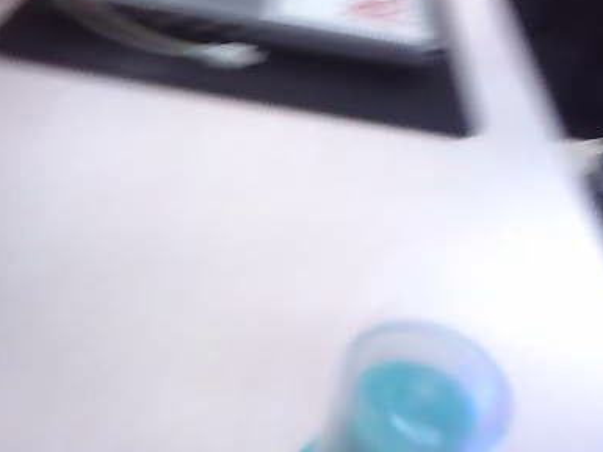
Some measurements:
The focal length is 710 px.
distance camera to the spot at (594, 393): 257 millimetres.
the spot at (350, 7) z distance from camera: 454 millimetres.
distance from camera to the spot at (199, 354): 240 millimetres.
